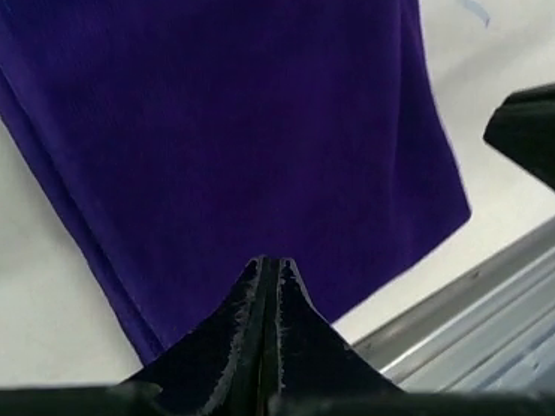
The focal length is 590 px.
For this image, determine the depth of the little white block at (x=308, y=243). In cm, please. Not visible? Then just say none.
none

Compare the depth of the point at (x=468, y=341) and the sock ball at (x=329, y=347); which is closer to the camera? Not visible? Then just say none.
none

